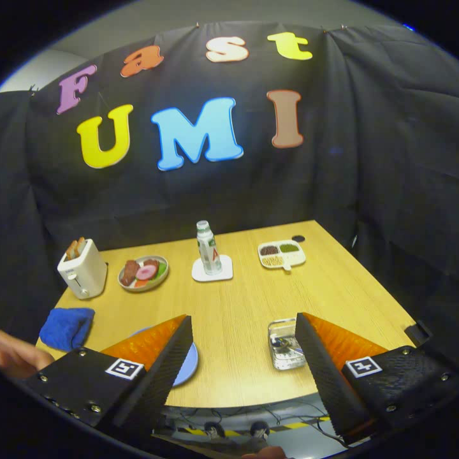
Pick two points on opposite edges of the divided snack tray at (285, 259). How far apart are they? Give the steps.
Real size ≈ 15.9 cm
Edge pixels: (259, 258), (304, 253)
Apparent size = √((304 − 259)² + (258 − 253)²) = 45 px
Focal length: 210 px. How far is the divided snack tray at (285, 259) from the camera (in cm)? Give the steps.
Distance = focal length × real size / apparent size = 210 × 15.9 / 45 = 74.2 cm
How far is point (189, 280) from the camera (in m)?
0.665
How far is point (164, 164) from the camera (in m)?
0.739
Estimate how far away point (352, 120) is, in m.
0.650
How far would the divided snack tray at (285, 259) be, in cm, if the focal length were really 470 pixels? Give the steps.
Distance = focal length × real size / apparent size = 470 × 15.9 / 45 = 166.1 cm
